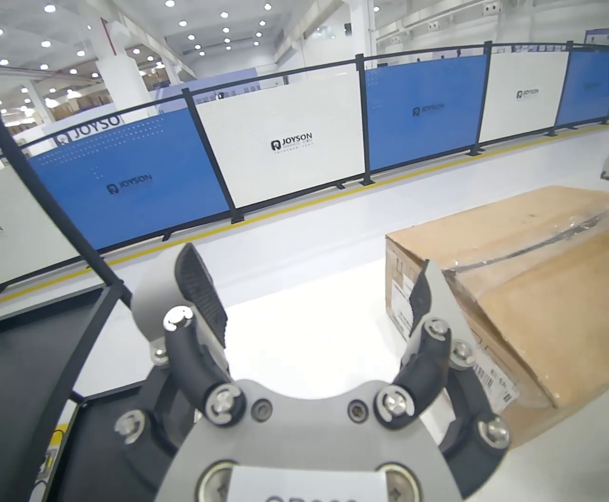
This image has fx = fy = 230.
[request] From the camera's viewpoint, is point <451, 75> closer in than point <120, 75>? Return a boolean.
[reply] true
[request] Need depth of point <240, 180> from the camera. Reply in plain English.
[reply] About 7.4 ft from the camera.
[request] Tell me the depth offset from point <299, 263> to point <253, 86>. Reply in plain English.
[reply] Point <253, 86> is farther by 1.0 ft.
[request] Tell me the distance from the viewpoint to the box located at <524, 267>. Reply in plain English.
[reply] Looks like 0.7 ft.
[request] Could you tell me how far apart the box located at <524, 267> and point <253, 86> really are? Reply in plain English.
[reply] Looks like 7.7 ft.
[request] Can you tell if point <430, 331> is more than 0.2 ft away from the camera? Return a boolean.
[reply] true
[request] Range to point <399, 19>? Reply in plain English.
[reply] Roughly 12.3 ft.
